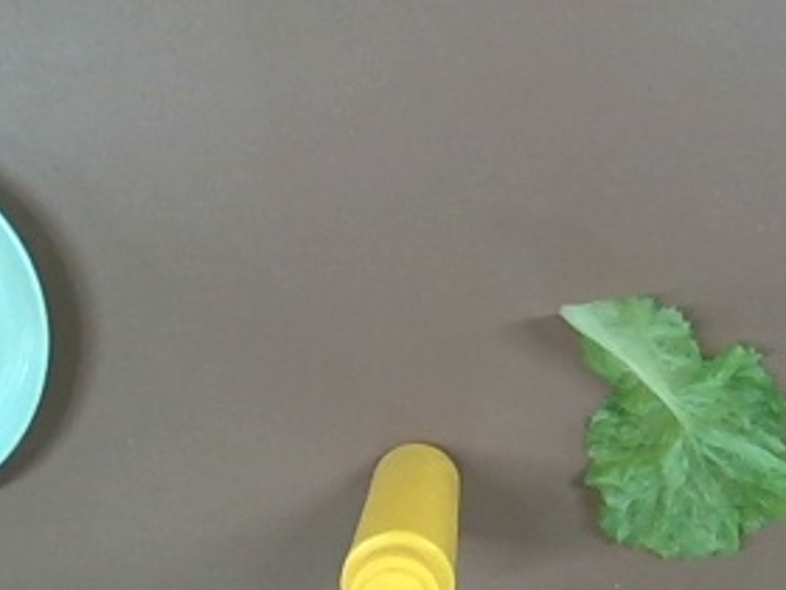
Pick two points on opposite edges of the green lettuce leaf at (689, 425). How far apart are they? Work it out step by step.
Real size ≈ 13.9 cm
Endpoints: (673, 307), (707, 555)
Apparent size = √((707 − 673)² + (555 − 307)²) = 250 px
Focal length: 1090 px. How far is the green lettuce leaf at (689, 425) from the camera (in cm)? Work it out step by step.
Depth = focal length × real size ÷ apparent size = 1090 × 13.9 ÷ 250 = 60.6 cm
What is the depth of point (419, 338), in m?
0.579
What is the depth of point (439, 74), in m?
0.559
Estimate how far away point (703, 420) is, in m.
0.566
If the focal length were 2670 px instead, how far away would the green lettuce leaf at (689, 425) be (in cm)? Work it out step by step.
Depth = focal length × real size ÷ apparent size = 2670 × 13.9 ÷ 250 = 148.5 cm
